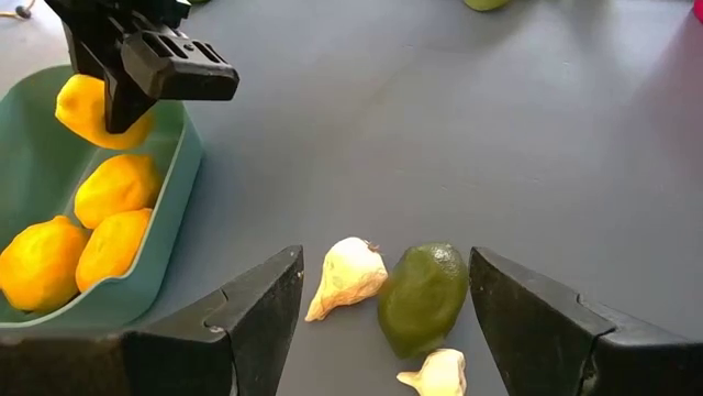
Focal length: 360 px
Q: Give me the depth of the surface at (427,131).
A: 0.321 m.
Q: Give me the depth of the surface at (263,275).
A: 0.082 m.
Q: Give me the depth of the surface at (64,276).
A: 0.252 m.
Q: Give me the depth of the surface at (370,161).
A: 0.311 m.
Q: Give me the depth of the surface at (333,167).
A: 0.312 m.
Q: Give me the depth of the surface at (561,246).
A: 0.260 m.
